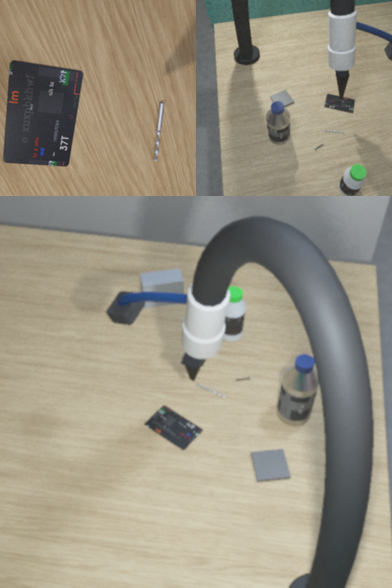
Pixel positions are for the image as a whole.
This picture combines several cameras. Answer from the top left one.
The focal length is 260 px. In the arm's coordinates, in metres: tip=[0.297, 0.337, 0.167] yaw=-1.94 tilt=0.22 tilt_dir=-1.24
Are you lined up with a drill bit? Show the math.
Drill bit: at (158, 129)
Spot straight below the gripper: (100, 131)
Error right in the picture: about 0.051 m
Error up in the picture: about -0.001 m
Picture right, in the arm's axes = (cos(yaw), sin(yaw)) = (cos(-1.94), sin(-1.94)) = (-0.361, -0.933)
Picture up, in the arm's axes = (-sin(yaw), cos(yaw)) = (0.933, -0.361)
Move = error right * picture right + error up * picture up = 0.051 * (-0.361, -0.933) + (-0.001) * (0.933, -0.361) = (-0.019, -0.047) m
Target = tip + move = (0.297, 0.337) + (-0.019, -0.047) = (0.278, 0.290) m
Length of the move = sqrt((-0.019)^2 + (-0.047)^2) = 0.051 m
Lined up (within 0.02 m)? 0.051 >= 0.02, so no
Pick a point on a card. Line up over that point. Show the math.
Card: at (41, 114)
Spot straight below the gripper: (100, 131)
Error right in the picture: about -0.048 m
Error up in the picture: about 0.021 m
Picture right, in the arm's axes = (cos(yaw), sin(yaw)) = (cos(-1.94), sin(-1.94)) = (-0.361, -0.933)
Picture up, in the arm's axes = (-sin(yaw), cos(yaw)) = (0.933, -0.361)
Move = error right * picture right + error up * picture up = -0.048 * (-0.361, -0.933) + 0.021 * (0.933, -0.361) = (0.037, 0.037) m
Target = tip + move = (0.297, 0.337) + (0.037, 0.037) = (0.334, 0.374) m
Length of the move = sqrt(0.037^2 + 0.037^2) = 0.052 m
Lined up already (within 0.02 m)? 0.052 >= 0.02, so no
